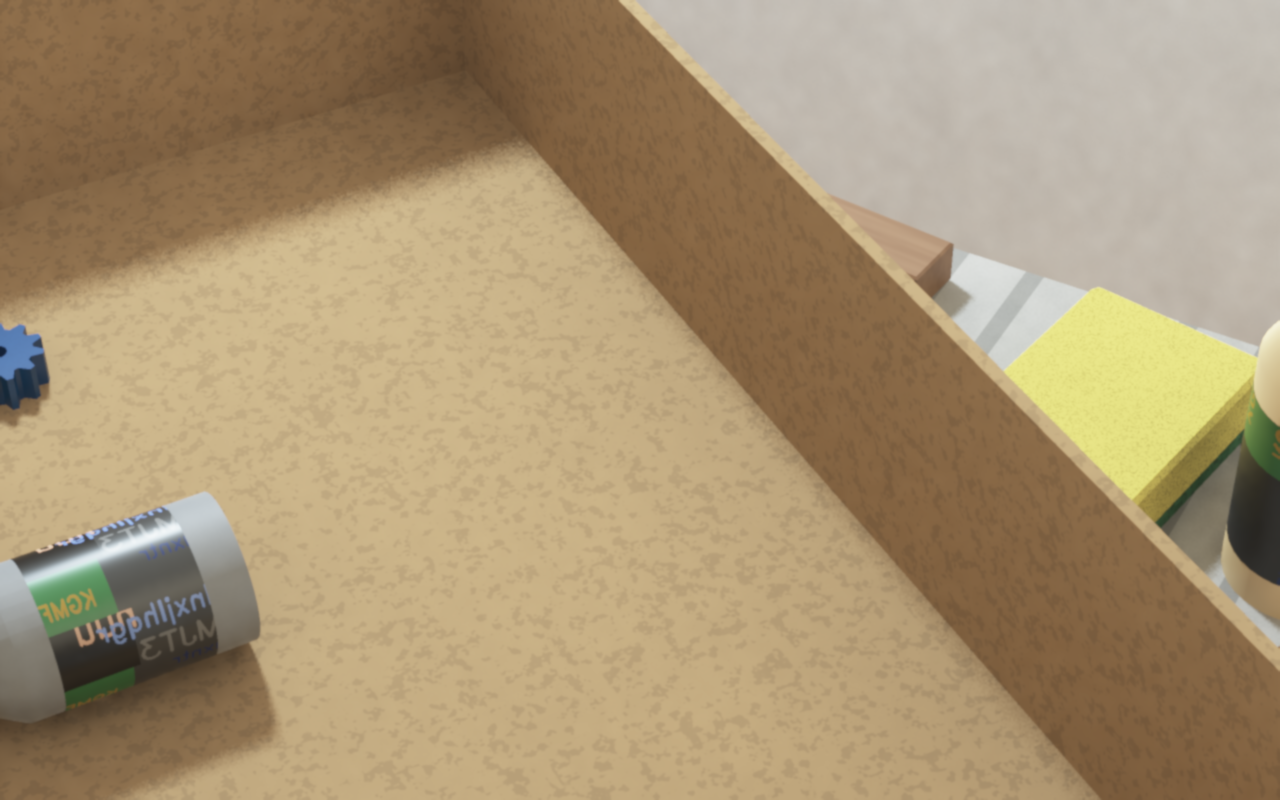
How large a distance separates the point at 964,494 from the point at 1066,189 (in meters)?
0.598

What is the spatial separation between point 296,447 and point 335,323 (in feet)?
0.236

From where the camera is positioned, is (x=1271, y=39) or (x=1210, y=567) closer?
(x=1210, y=567)

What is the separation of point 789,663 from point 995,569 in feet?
0.260

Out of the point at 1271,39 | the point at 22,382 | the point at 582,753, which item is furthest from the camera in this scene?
the point at 1271,39

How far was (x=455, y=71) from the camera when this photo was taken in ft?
3.793

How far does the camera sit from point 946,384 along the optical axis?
2.780 ft

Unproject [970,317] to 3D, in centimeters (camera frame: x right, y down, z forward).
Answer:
(12.8, -3.2, 103.0)

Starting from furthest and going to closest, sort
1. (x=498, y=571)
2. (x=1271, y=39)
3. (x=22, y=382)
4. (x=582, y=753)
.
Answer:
1. (x=1271, y=39)
2. (x=22, y=382)
3. (x=498, y=571)
4. (x=582, y=753)

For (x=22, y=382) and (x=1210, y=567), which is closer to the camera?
(x=1210, y=567)

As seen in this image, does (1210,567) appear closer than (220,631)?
No

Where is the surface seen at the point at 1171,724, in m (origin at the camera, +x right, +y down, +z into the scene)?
(0.158, 0.096, 0.788)

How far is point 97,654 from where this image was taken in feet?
2.783

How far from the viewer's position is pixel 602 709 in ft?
2.869

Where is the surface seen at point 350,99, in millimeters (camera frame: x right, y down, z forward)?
(-124, -129, 1138)

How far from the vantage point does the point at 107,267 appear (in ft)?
3.462

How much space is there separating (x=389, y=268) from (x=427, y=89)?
12.5 cm

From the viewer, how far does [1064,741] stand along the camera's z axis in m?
0.853

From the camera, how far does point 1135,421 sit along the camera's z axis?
3.077 feet

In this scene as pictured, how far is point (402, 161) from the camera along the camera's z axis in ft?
3.634

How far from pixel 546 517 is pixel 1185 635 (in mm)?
263

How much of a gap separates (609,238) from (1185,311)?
0.462 m

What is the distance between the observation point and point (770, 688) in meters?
0.881
